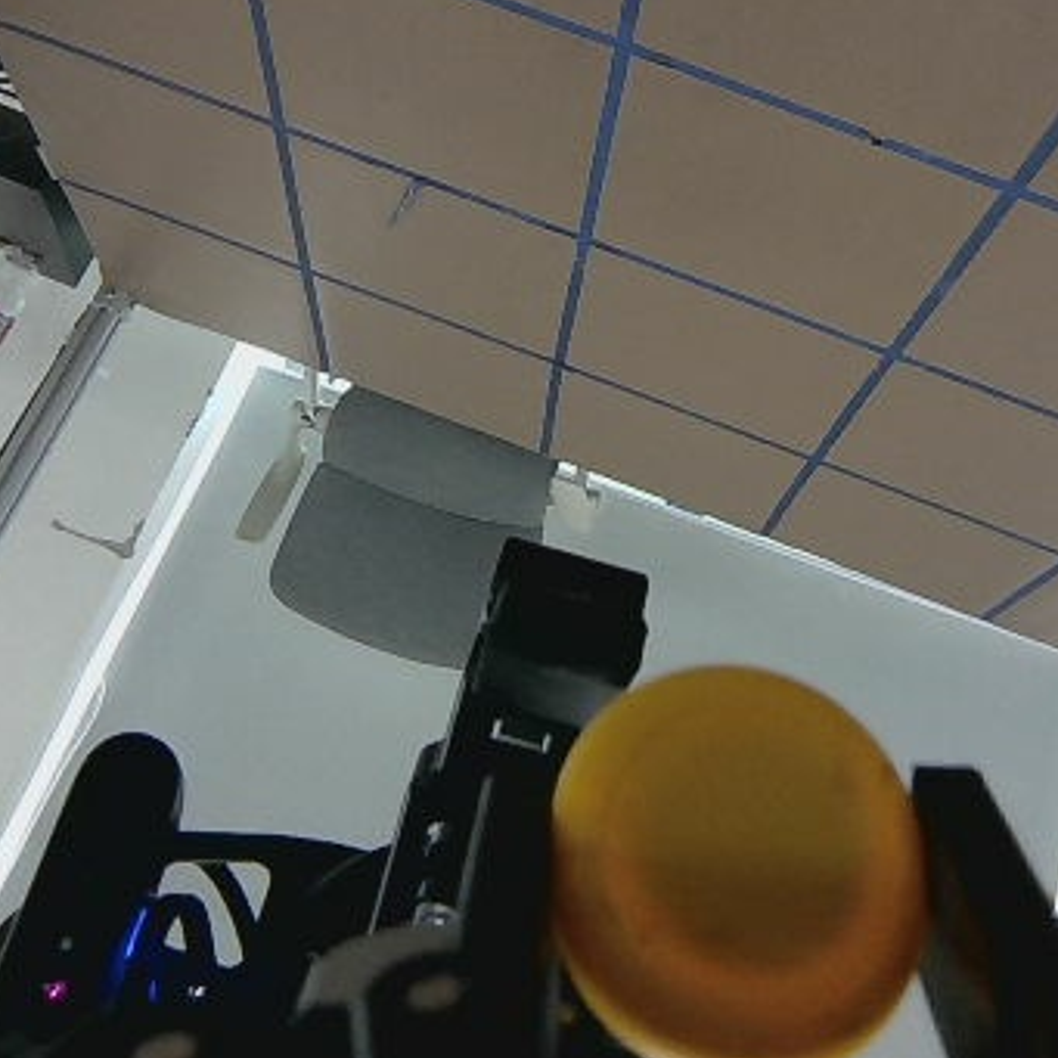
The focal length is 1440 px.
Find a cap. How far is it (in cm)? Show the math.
Position in the image: (733, 864)
Edges: (556, 871), (923, 871)
Size in pixels = 923 - 556 = 367 px
Physical size ~ 3.5 cm
Depth = focal length * physical size / size in pixels = 1440 * 3.5 / 367 = 13.7 cm
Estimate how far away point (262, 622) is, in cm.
240.9
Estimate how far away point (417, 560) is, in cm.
235.9
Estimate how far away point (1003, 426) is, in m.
1.09
